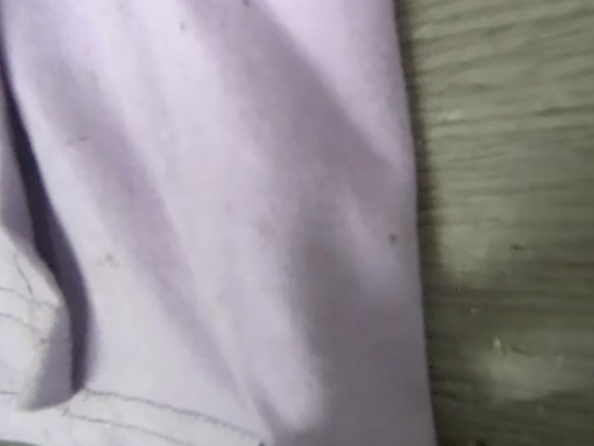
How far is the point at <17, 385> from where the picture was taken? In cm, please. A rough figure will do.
Looks like 15 cm.
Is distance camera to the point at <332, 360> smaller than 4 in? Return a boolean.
True
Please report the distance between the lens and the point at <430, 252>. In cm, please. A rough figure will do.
The point at <430, 252> sits about 9 cm away.
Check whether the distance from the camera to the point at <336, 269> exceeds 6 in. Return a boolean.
False
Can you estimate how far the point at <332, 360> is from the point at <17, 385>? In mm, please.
The distance is about 97 mm.
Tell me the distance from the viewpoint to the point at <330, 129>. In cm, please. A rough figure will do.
Maybe 9 cm.
